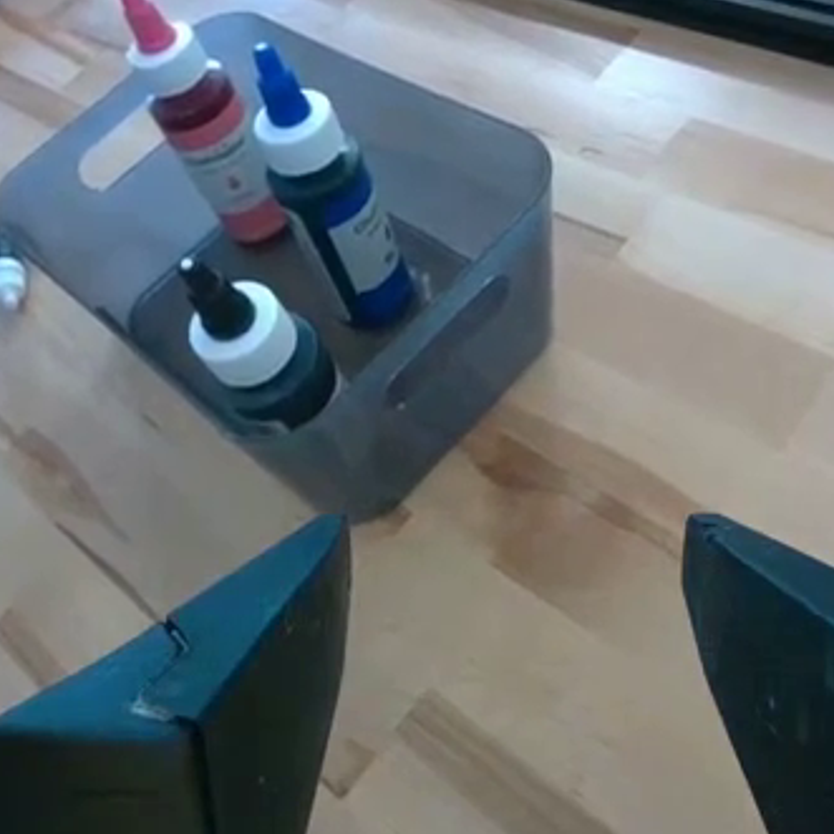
Query: gripper pushed 0.07 m where it points... still short of the white cap at x=245, y=361?
Result: Yes
Query: Which way should you move, and how far in each direction, so you point directly at the blue-capped bottle at x=318, y=172?
Result: Left by 0.058 m and up by 0.036 m
Query: how should u move the fingers to reach the red-topped bottle at x=200, y=112 (side, height, depth)
Result: Left by 0.113 m, up by 0.056 m and forward by 0.249 m
Query: On which side, left or right, of the fingers is the white cap at x=245, y=361?
Result: Left
Query: How far ahead of the fingertips is the blue-capped bottle at x=318, y=172, measured along the gripper's pointing direction?
Result: 0.190 m
